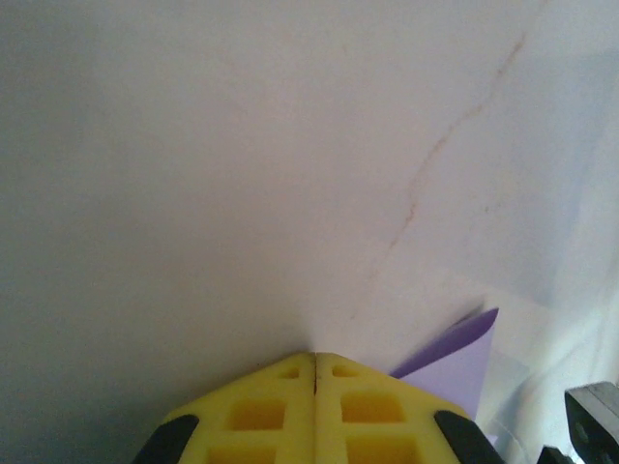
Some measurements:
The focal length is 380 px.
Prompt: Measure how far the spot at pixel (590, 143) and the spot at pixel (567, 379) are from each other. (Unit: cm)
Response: approximately 22.8 cm

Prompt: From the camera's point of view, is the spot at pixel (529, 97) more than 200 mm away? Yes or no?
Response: no

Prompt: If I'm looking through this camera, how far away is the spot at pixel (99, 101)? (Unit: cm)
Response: approximately 5.0 cm

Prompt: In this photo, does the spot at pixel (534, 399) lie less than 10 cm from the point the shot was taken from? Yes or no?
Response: no

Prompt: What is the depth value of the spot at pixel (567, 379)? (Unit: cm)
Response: approximately 31.2 cm

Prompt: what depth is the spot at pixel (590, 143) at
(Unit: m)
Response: approximately 0.177 m

